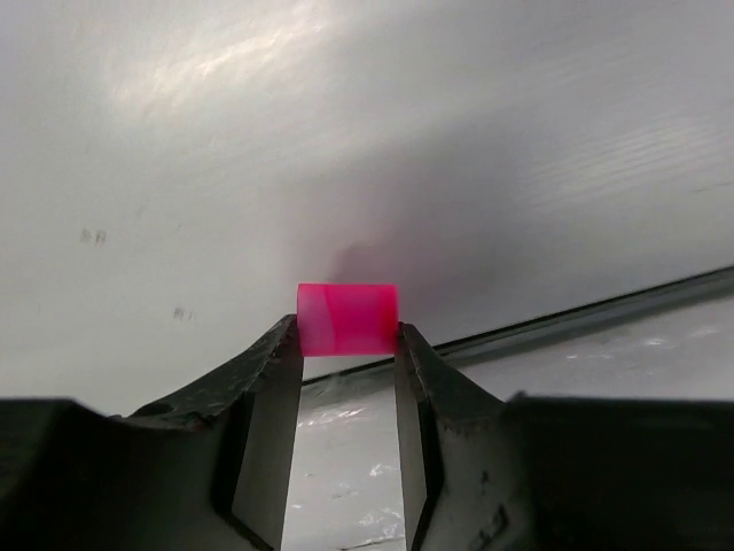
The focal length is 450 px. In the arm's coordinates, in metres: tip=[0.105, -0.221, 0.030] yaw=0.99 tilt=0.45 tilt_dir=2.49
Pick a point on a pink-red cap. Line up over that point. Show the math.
Pink-red cap: at (345, 320)
Spot straight below the gripper: (348, 329)
Offset right in the image ≈ 0.000 m
Offset up in the image ≈ 0.008 m
Image right, in the arm's axes = (cos(yaw), sin(yaw)) = (cos(0.99), sin(0.99)) = (0.549, 0.836)
Image up, in the arm's axes = (-sin(yaw), cos(yaw)) = (-0.836, 0.549)
Move = offset right · image right + offset up · image up = 0.000 · (0.549, 0.836) + 0.008 · (-0.836, 0.549) = (-0.007, 0.004) m
Target = tip + move = (0.105, -0.221) + (-0.007, 0.004) = (0.098, -0.217) m
Distance to move = √((-0.007)² + 0.004²) = 0.008 m
Lined up before moving (within 0.02 m)? 0.008 < 0.02, so yes
